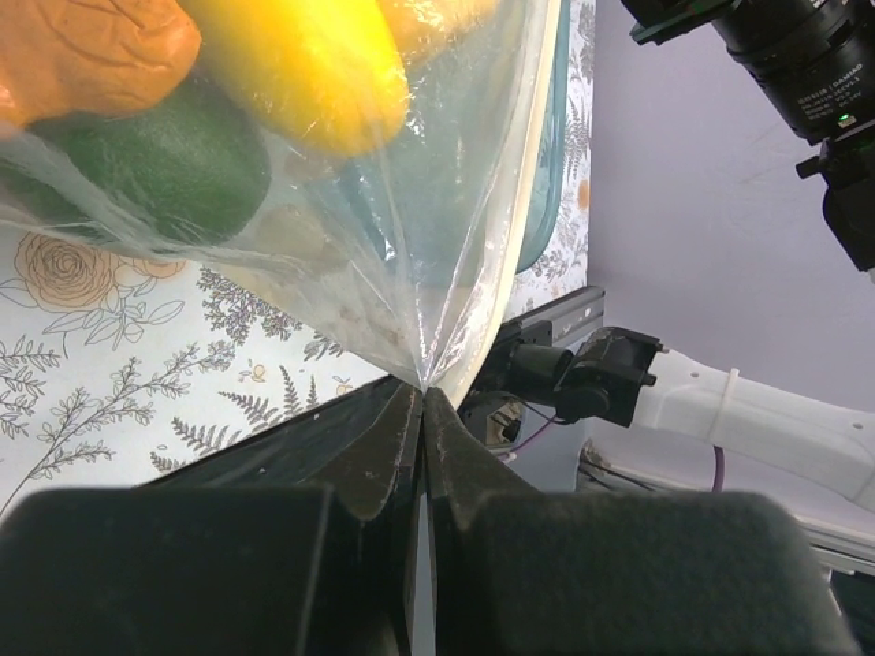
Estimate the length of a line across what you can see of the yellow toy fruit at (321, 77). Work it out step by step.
True size ≈ 5.7 cm
Opposite edges: (213, 77), (405, 77)
Size in pixels = 405 − 213 = 192 px
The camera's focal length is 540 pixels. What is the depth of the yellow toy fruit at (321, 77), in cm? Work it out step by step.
Distance = focal length × true size / size in pixels = 540 × 5.7 / 192 = 16.0 cm
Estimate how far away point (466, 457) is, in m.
0.09
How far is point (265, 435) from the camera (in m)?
0.33
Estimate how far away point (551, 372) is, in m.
0.52
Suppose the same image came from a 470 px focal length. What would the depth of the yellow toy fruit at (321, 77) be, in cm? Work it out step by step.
Distance = focal length × true size / size in pixels = 470 × 5.7 / 192 = 14.0 cm
